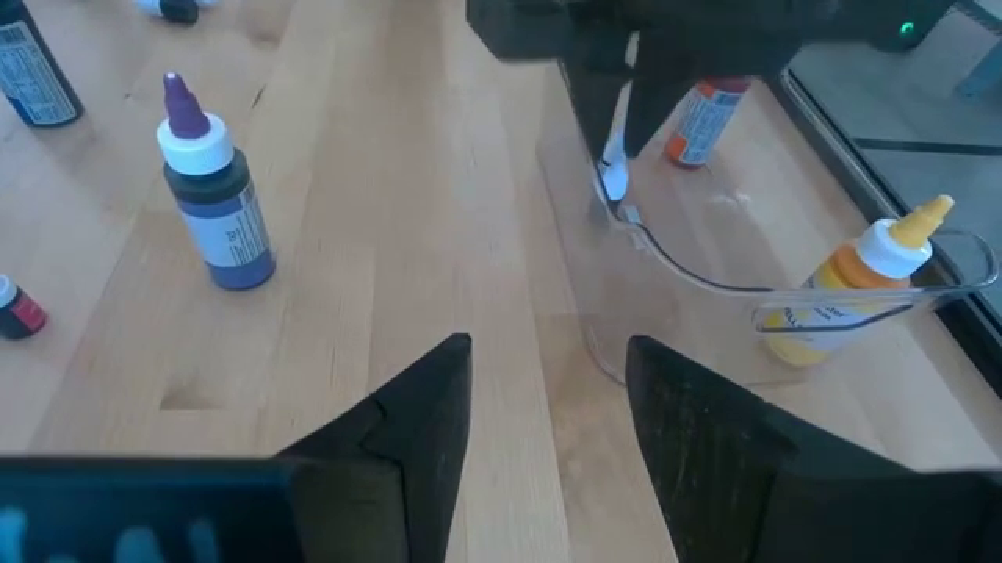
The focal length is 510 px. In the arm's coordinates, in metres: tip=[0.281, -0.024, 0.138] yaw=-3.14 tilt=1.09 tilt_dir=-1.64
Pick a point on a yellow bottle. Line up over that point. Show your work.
Yellow bottle: at (861, 282)
Where the gripper would land: (477, 546)
Offset right in the image ≈ 0.178 m
Offset up in the image ≈ 0.107 m
Image right, in the arm's axes = (cos(yaw), sin(yaw)) = (cos(-3.14), sin(-3.14)) = (-1.000, -0.002)
Image up, in the arm's axes = (-sin(yaw), cos(yaw)) = (0.002, -1.000)
Move = offset right × image right + offset up × image up = 0.178 × (-1.000, -0.002) + 0.107 × (0.002, -1.000) = (-0.178, -0.107) m
Goal = tip + move = (0.281, -0.024) + (-0.178, -0.107) = (0.103, -0.131) m
Distance to move = √((-0.178)² + (-0.107)²) = 0.208 m
Lined up before moving (within 0.02 m)? 0.208 ≥ 0.02, so no
